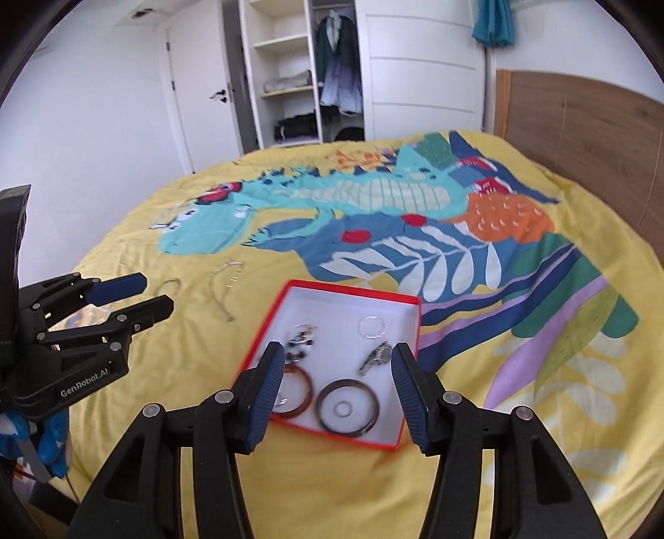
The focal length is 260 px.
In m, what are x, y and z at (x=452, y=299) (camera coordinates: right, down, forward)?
(0.178, 0.025, 0.370)

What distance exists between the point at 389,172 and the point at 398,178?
6.1 centimetres

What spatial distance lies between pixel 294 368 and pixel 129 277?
0.227 metres

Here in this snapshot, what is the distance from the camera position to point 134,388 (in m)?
0.295

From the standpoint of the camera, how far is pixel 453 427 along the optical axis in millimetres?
63

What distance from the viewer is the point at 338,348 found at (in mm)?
342

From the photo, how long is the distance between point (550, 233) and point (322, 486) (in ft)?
1.721

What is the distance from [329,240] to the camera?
0.523m

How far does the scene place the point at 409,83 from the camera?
1081 mm

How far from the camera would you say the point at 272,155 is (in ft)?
3.470

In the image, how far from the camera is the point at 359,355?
12.97 inches

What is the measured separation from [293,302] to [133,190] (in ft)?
6.845

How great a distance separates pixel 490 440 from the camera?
62mm

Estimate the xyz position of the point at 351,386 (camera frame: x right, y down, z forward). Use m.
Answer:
(0.016, 0.126, 0.299)

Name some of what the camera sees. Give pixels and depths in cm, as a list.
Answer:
- red jewelry box [347,359]: 32.8 cm

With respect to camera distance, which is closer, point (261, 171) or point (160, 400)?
point (160, 400)

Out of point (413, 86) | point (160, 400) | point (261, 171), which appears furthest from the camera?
point (413, 86)

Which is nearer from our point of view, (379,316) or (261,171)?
(379,316)
